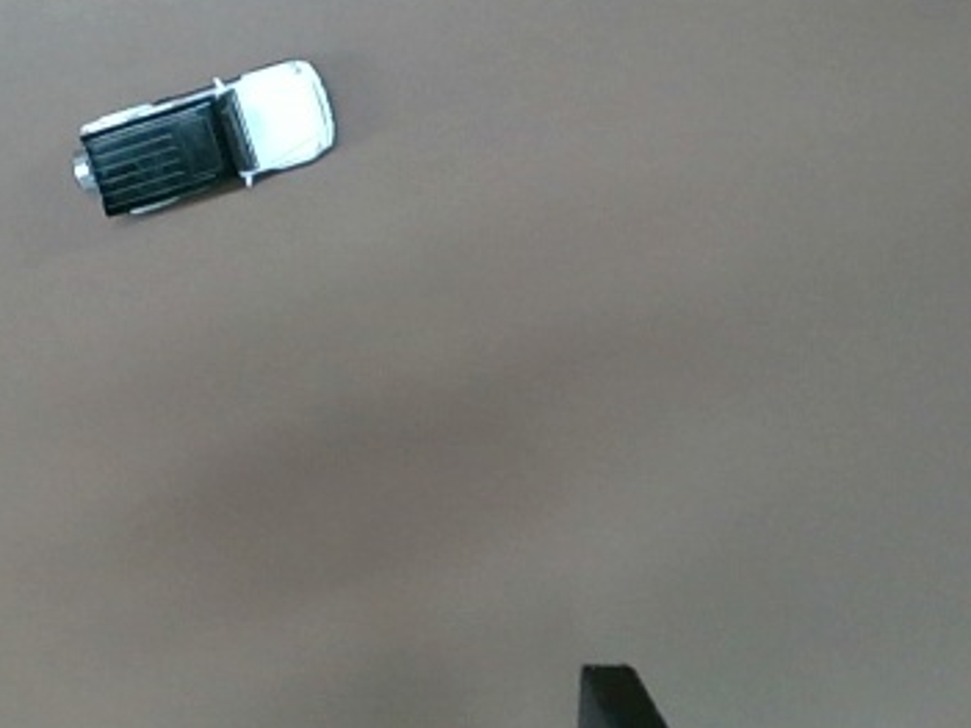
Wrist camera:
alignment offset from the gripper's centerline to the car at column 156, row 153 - left: 8.0 centimeters, then up: 9.4 centimeters
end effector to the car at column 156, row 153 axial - 38.3 centimeters
